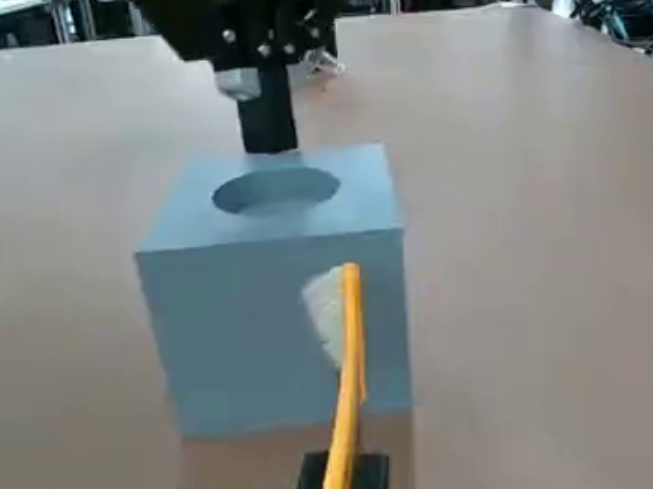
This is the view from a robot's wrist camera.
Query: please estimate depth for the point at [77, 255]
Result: 17.8 in.
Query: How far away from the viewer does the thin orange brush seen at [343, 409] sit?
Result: 6.1 in.
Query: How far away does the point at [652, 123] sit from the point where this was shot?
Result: 22.8 in.
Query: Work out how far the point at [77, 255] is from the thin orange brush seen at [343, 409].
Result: 13.3 in.
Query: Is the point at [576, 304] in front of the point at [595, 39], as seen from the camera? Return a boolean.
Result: True
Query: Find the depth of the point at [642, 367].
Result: 11.1 in.
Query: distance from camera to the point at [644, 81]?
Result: 28.0 in.
